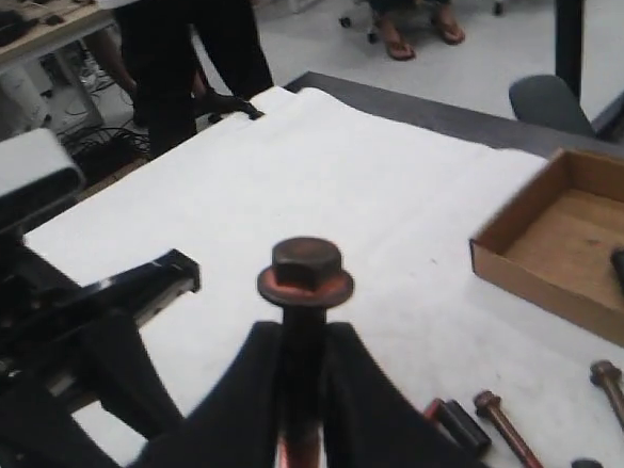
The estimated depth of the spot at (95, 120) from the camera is 269.0 centimetres.
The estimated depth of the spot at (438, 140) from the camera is 59.4 centimetres.
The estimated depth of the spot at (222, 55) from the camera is 153.4 centimetres.
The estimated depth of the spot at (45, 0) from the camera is 171.6 centimetres.
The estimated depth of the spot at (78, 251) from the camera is 64.3 centimetres.
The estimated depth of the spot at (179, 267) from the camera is 26.6 centimetres.
